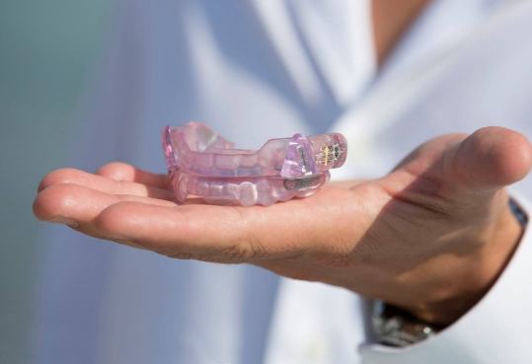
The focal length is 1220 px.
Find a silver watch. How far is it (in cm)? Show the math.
Location: (407, 323)
Edges: (379, 342), (523, 212)
Apparent size = √((523 − 379)² + (342 − 212)²) = 194 px
True size ≈ 7.5 cm
Distance = focal length × true size ÷ apparent size = 1220 × 7.5 ÷ 194 = 47.2 cm
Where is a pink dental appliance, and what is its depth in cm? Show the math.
Location: (248, 168)
Edges: (167, 166), (341, 166)
Apparent size = 341 − 167 = 174 px
True size ≈ 6.2 cm
Distance = focal length × true size ÷ apparent size = 1220 × 6.2 ÷ 174 = 43.5 cm
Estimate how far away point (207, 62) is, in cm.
56.3
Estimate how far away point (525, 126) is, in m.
0.498
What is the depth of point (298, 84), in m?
0.543
